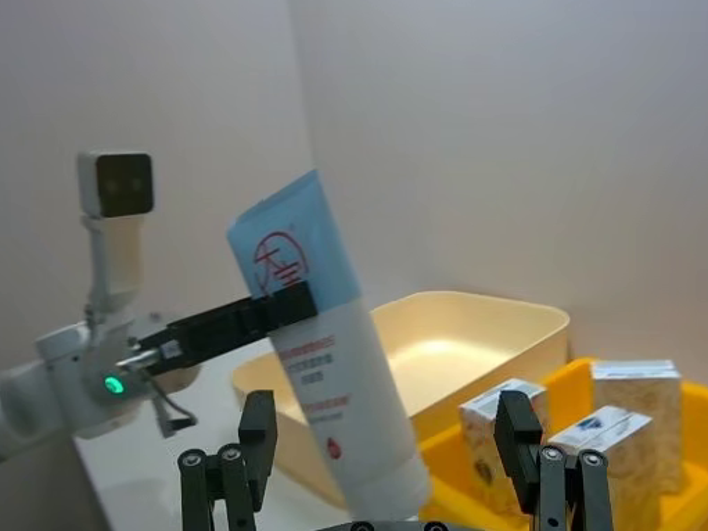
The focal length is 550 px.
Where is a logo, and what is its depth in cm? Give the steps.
Pixel: (279, 258)
Opposite edges: (269, 235), (287, 286)
Size in pixels = √((287 − 269)² + (286 − 235)²) = 54 px
Real size ≈ 2.7 cm
Distance from the camera = focal length × real size / size in pixels = 550 × 2.7 / 54 = 27.5 cm
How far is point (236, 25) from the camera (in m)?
0.862
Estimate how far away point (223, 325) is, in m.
0.276
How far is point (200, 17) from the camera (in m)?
0.830
